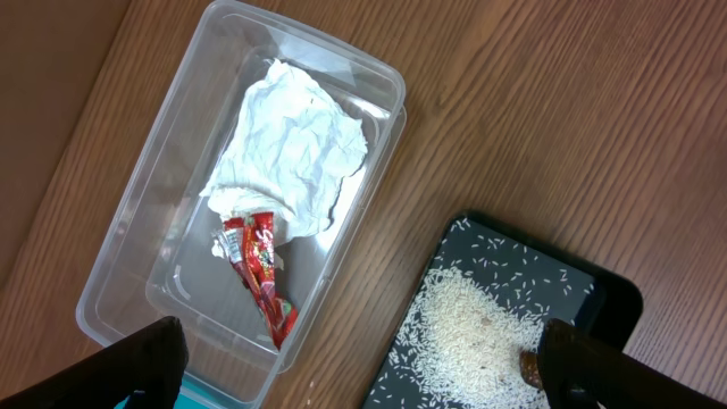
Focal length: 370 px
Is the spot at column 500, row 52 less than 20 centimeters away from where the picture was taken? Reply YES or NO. NO
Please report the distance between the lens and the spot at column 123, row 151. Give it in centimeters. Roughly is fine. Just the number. 44
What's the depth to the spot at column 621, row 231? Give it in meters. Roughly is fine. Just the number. 0.36
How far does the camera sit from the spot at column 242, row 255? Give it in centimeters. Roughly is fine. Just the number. 36
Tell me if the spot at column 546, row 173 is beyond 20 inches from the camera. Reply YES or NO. NO
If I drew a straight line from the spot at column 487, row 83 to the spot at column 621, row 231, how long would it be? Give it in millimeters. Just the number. 199
